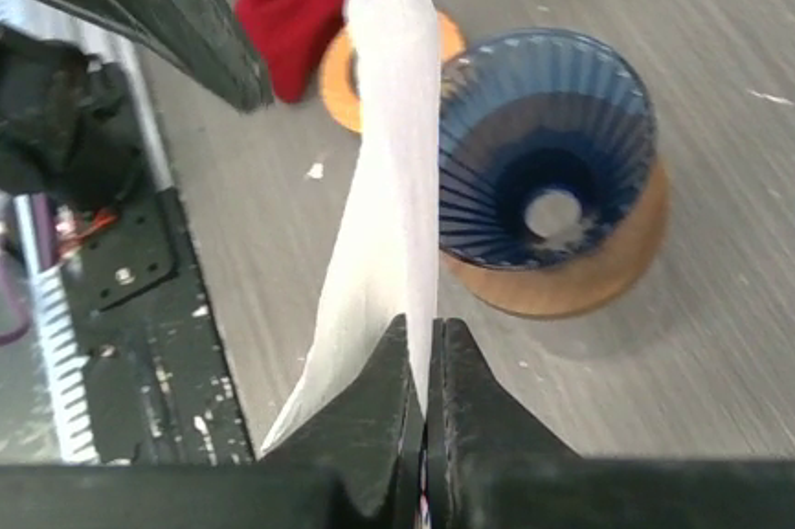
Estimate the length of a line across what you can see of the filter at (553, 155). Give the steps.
True span ≈ 10.8 cm
Opposite edges: (553, 30), (553, 315)
Apparent span = 315 − 30 = 285 px
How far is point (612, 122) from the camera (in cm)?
30.1
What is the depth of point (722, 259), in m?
0.45
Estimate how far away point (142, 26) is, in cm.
15.3
